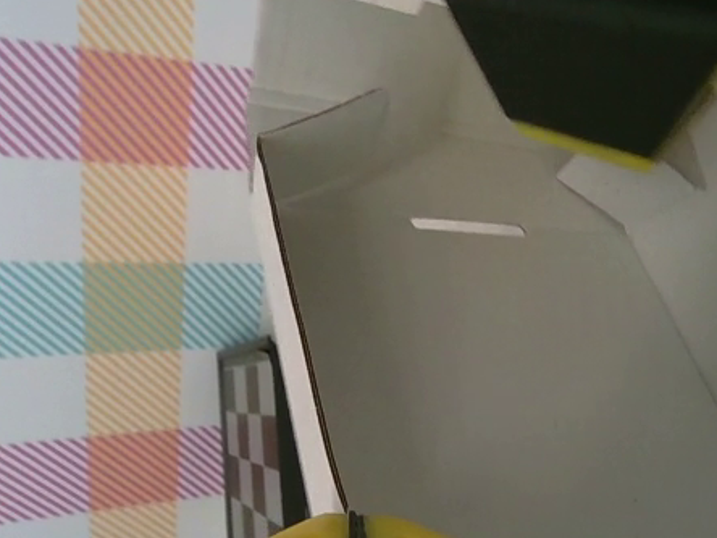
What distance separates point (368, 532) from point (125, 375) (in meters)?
0.56

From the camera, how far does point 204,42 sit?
54.1cm

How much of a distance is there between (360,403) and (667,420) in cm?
8.7

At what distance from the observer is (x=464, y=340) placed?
0.528 ft

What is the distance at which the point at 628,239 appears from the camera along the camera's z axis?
0.673 feet

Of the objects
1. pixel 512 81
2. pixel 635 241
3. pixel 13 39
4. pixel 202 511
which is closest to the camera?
pixel 512 81

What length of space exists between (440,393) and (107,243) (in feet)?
1.55

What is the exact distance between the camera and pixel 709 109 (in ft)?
0.60

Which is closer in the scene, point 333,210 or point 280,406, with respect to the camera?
point 333,210

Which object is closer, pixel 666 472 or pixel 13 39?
pixel 666 472

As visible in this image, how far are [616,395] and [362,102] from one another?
0.339 ft

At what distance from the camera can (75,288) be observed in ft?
1.82

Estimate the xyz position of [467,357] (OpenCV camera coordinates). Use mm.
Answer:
(27, 22, 158)

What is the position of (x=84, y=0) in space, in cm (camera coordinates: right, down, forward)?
(-21.1, -20.6, 49.9)

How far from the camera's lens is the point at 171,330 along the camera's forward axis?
600 mm

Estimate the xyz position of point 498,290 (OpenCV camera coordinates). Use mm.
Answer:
(38, 6, 173)

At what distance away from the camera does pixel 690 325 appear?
0.19m

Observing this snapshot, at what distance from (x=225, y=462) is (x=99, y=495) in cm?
13.9

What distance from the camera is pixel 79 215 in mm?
540

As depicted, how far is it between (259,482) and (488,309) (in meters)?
0.38

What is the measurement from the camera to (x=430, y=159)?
18.6 cm

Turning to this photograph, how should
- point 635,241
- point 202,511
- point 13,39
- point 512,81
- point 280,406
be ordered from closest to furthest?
point 512,81
point 635,241
point 280,406
point 13,39
point 202,511

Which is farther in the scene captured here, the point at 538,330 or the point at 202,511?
the point at 202,511
